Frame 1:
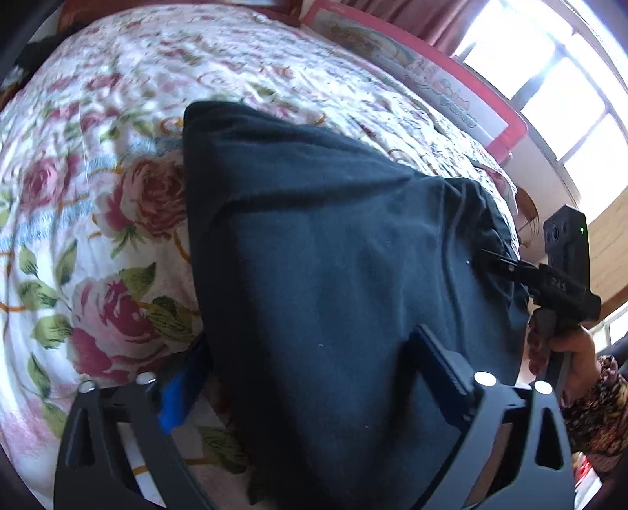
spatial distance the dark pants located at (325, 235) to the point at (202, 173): 2.6 inches.
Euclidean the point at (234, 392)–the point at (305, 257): 2.4 inches.
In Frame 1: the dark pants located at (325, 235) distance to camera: 4.4 inches.
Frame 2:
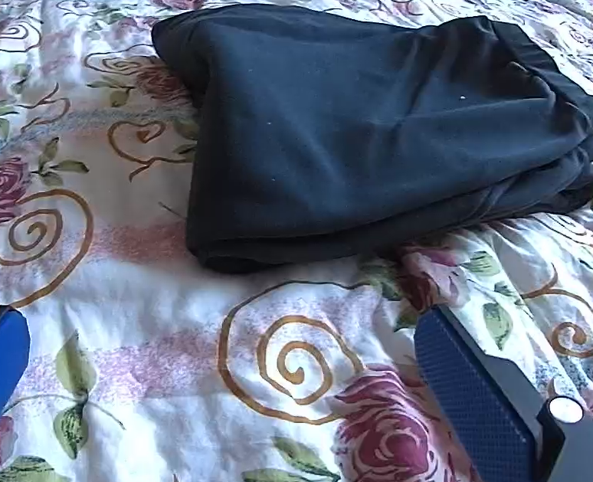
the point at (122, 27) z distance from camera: 16.2 inches.
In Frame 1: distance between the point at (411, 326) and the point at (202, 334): 3.9 inches.
